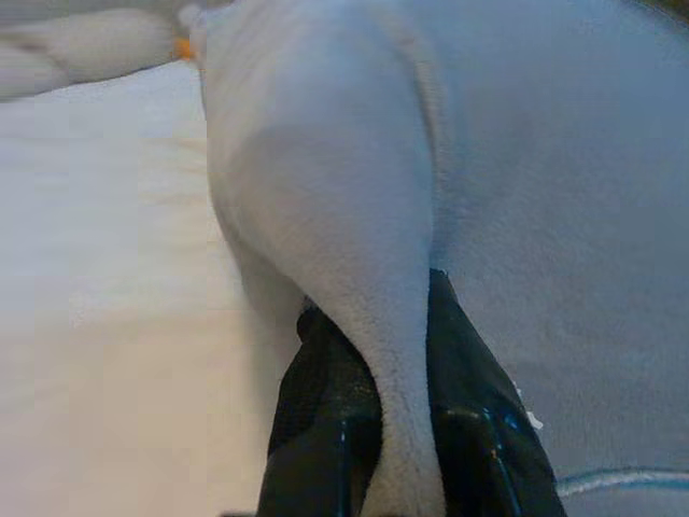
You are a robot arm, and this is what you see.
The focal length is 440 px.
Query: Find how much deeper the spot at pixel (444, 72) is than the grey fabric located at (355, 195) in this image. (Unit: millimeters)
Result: By about 38 millimetres.
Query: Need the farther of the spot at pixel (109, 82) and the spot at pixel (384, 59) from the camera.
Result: The spot at pixel (109, 82) sits farther back.
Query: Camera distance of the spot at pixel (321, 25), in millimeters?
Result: Roughly 101 millimetres from the viewpoint.
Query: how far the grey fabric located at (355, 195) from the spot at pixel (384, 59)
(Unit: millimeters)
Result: Straight line: 47 millimetres.
